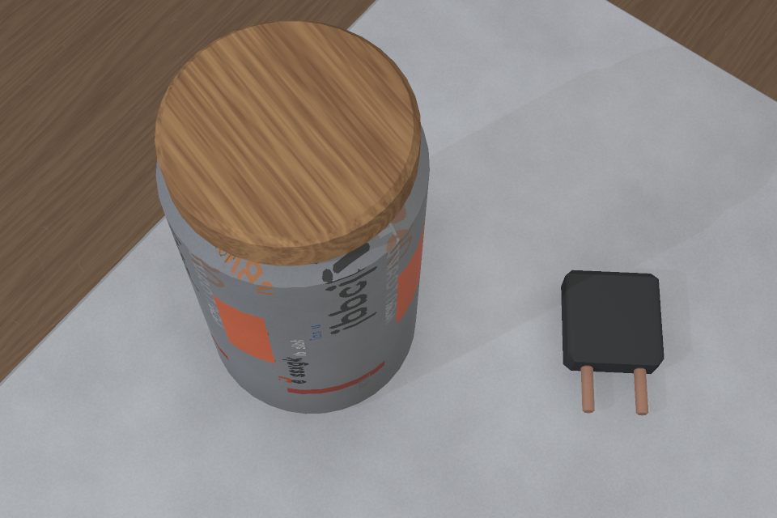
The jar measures 7.0 centimeters across.
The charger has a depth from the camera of 38.6 centimeters.
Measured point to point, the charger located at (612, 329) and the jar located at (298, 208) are 16.2 centimeters apart.
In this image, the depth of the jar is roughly 26.6 centimeters.
